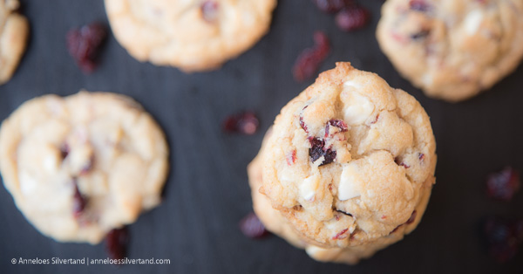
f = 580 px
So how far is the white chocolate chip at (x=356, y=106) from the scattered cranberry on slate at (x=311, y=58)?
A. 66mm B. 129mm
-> A
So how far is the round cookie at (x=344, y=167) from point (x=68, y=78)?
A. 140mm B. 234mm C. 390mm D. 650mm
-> A
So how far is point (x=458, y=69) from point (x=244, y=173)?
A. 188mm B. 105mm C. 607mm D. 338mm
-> B
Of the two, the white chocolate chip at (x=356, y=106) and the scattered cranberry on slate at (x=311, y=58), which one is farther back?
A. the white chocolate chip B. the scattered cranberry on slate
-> B
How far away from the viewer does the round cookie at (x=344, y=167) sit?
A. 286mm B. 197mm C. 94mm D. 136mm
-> B
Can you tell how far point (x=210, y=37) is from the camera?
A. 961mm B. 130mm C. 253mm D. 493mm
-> C
